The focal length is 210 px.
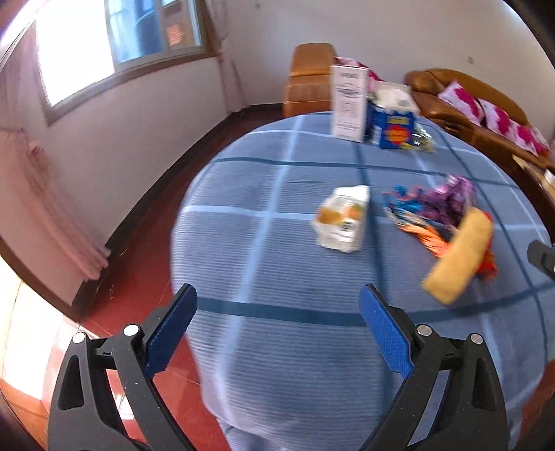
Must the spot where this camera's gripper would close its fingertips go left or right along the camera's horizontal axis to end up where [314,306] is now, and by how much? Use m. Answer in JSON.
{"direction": "right", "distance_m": 0.026}

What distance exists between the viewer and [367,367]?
105mm

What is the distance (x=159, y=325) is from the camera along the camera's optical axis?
0.070 m

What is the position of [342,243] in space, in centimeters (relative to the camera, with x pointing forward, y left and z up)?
(17.0, -5.3, -1.2)

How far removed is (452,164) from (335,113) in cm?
22.3

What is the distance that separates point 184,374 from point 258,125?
2.154 metres

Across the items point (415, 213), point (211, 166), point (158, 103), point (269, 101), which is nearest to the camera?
point (415, 213)

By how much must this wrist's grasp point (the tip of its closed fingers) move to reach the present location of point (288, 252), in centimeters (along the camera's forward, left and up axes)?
(4.9, -0.9, 1.4)

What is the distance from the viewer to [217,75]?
1774mm

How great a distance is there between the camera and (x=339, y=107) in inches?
11.78

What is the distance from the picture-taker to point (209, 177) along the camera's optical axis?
0.872 ft

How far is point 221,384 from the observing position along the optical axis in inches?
4.17

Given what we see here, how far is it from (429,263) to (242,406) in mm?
188

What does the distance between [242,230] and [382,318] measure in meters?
0.148

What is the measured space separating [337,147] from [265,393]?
1.066 feet

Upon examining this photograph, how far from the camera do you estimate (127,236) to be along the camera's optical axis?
1097 mm

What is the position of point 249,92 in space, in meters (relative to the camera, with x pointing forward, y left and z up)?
(2.185, 0.337, 1.627)

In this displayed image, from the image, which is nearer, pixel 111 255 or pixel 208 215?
pixel 208 215

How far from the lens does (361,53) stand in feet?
5.331

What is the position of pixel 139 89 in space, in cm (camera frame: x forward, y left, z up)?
(96.0, 91.0, 90.9)

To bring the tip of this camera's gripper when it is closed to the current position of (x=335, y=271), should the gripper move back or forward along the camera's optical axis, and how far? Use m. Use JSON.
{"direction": "forward", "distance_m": 0.034}

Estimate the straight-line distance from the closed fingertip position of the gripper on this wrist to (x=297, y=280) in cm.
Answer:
3.3

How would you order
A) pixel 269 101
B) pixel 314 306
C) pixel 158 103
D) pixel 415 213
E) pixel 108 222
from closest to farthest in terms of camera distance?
1. pixel 314 306
2. pixel 415 213
3. pixel 108 222
4. pixel 158 103
5. pixel 269 101

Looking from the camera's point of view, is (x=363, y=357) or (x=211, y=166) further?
(x=211, y=166)

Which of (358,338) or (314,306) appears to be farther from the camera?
(314,306)

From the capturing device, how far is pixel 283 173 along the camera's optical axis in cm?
26.6

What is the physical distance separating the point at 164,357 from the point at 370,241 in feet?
0.588
